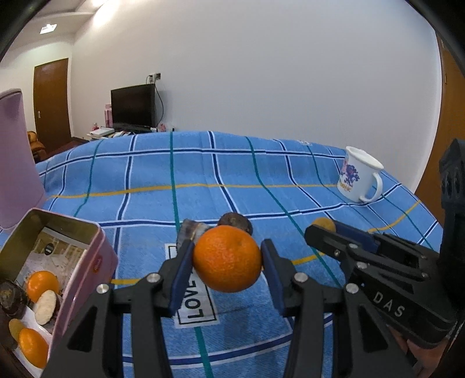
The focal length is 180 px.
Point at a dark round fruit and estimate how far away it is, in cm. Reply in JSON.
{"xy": [234, 219], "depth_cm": 19.7}
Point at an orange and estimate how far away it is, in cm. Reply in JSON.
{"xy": [226, 253], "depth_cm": 9.8}
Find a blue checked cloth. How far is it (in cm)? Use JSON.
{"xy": [138, 185], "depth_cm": 25.8}
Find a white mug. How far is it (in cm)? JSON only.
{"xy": [359, 171], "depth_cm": 27.9}
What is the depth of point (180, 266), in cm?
8.7
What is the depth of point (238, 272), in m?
0.095
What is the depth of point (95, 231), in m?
0.135
